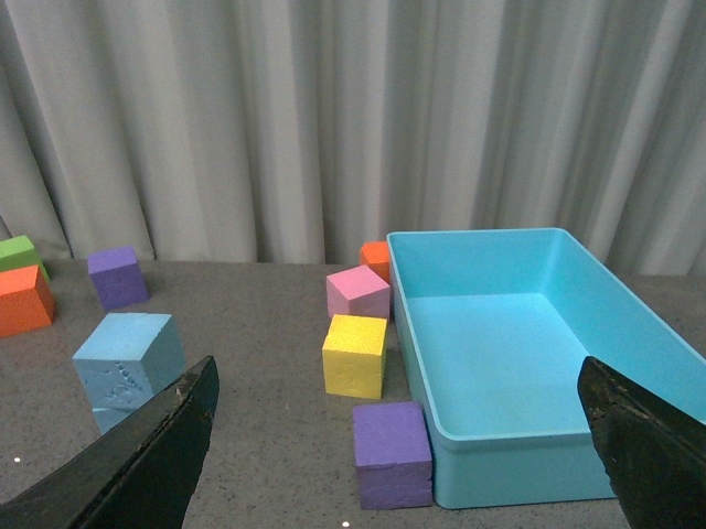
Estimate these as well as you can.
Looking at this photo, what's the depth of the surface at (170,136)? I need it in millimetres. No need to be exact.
roughly 616 mm

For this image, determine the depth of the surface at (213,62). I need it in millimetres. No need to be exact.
roughly 568 mm

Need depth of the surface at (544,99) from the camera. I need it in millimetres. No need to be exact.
roughly 612 mm

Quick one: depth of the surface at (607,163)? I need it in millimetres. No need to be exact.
roughly 645 mm

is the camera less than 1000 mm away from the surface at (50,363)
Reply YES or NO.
YES

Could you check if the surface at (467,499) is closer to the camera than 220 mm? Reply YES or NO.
NO

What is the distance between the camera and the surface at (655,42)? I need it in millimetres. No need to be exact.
roughly 548 mm

